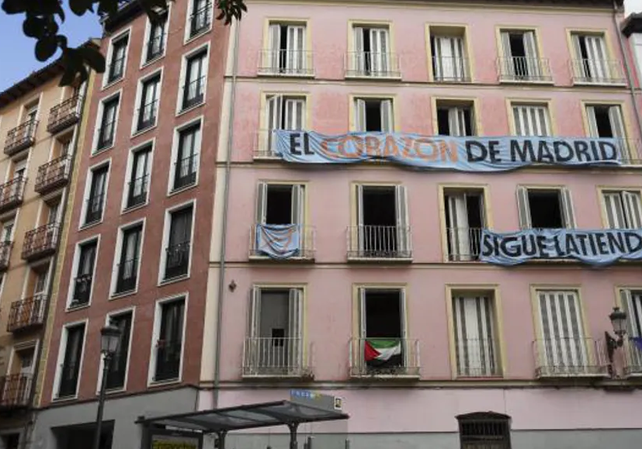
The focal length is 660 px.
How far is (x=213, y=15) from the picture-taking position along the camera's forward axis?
2387 cm

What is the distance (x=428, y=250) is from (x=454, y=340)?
8.91 ft

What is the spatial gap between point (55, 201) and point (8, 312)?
4.57 metres

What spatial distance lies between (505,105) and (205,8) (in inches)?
454

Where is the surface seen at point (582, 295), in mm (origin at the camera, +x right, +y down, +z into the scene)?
(7567, 2065, 18786)

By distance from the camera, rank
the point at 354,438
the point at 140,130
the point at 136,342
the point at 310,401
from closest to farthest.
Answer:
the point at 310,401, the point at 354,438, the point at 136,342, the point at 140,130

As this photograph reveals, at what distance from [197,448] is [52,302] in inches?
560

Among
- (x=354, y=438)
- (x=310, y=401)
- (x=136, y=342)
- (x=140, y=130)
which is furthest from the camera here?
(x=140, y=130)

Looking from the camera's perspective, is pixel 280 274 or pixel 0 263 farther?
pixel 0 263

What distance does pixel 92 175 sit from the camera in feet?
82.5

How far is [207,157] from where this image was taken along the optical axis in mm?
21013

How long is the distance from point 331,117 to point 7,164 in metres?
16.5

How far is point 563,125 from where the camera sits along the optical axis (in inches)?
838

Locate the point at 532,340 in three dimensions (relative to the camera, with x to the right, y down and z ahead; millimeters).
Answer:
(5960, 3250, 18321)

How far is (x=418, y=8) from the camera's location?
23048 mm

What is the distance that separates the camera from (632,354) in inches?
714

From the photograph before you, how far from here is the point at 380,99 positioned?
21.6 metres

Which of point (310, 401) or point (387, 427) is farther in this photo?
point (387, 427)

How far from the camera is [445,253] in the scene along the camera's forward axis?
19.4 meters

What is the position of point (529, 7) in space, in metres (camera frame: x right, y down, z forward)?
(7.40, -7.73, 23.06)

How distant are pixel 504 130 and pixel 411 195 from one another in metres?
3.99

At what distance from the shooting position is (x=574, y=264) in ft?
62.6
